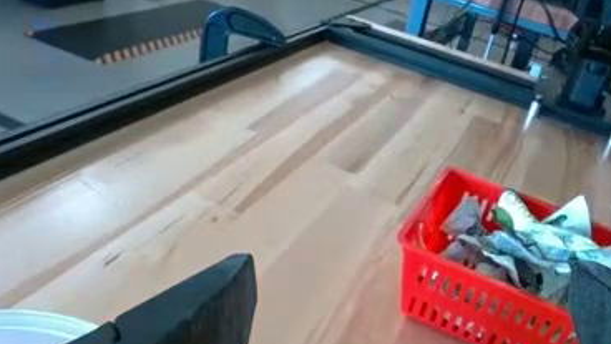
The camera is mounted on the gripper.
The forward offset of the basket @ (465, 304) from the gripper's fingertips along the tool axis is 16.3 centimeters.
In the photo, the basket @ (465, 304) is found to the right of the gripper.
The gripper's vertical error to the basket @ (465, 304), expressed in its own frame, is 10.4 centimeters down.
